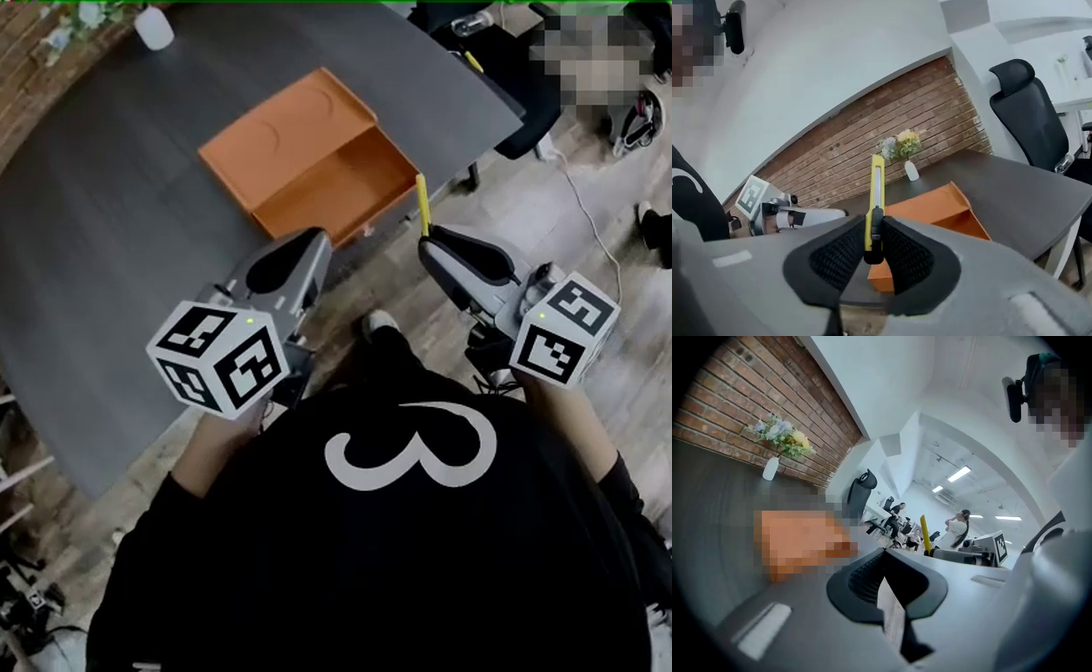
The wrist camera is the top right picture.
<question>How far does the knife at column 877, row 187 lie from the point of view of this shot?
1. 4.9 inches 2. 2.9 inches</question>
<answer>1. 4.9 inches</answer>
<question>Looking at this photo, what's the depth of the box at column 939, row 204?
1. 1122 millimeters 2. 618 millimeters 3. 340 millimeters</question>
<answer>3. 340 millimeters</answer>
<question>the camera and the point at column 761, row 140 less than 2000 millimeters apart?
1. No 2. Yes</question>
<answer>2. Yes</answer>
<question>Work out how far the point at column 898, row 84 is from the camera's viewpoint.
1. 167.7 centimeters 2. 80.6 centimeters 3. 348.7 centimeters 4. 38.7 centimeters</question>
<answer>2. 80.6 centimeters</answer>
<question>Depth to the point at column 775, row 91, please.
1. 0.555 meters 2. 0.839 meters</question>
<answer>2. 0.839 meters</answer>
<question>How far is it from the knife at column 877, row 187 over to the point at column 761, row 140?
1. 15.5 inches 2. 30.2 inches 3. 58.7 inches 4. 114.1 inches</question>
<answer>3. 58.7 inches</answer>
